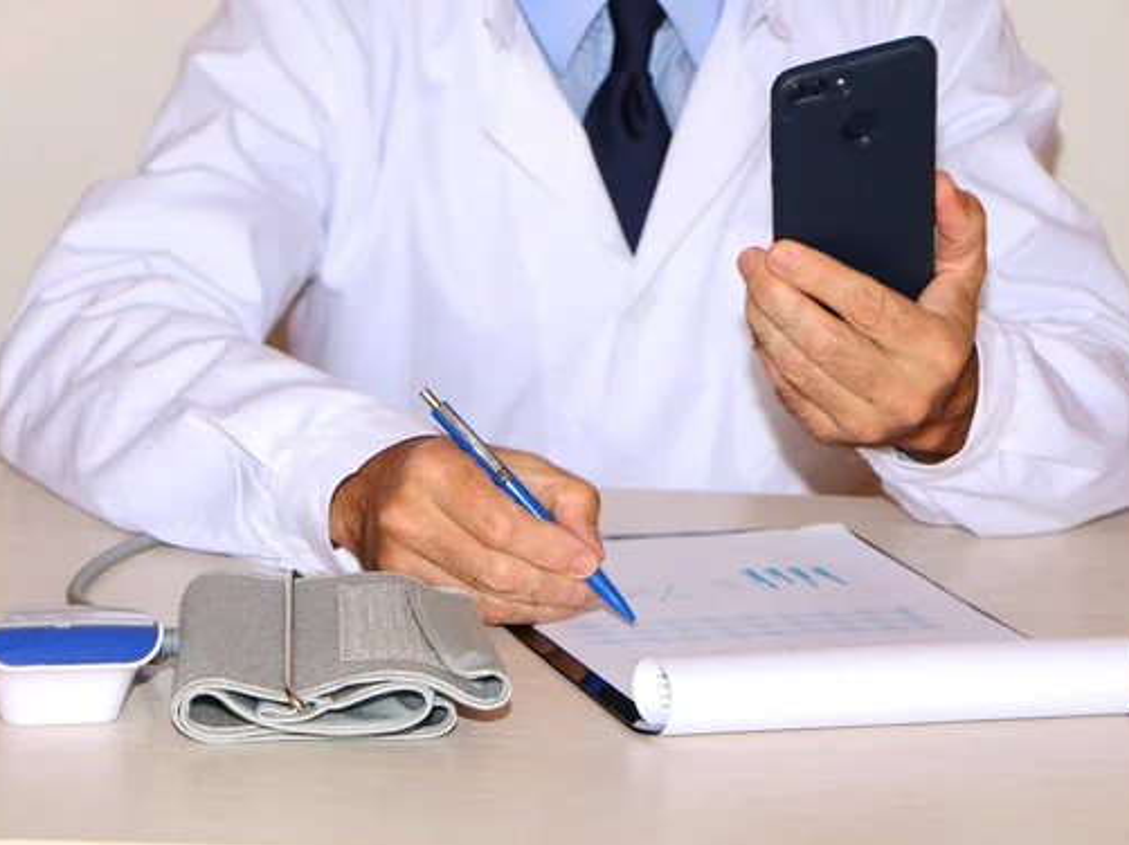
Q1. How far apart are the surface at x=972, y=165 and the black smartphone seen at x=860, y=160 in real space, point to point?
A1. 0.39 m

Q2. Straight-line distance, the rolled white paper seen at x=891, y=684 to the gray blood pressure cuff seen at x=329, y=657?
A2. 0.23 m

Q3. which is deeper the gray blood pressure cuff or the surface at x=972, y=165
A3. The surface at x=972, y=165

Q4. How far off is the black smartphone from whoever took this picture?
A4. 1.37 m

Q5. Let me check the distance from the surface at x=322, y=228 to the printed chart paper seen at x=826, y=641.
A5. 0.64 m

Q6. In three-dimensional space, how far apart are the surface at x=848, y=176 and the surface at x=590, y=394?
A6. 0.46 m

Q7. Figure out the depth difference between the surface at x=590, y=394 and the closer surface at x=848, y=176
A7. 0.44 m

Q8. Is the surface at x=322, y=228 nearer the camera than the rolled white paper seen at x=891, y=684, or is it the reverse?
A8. The rolled white paper seen at x=891, y=684

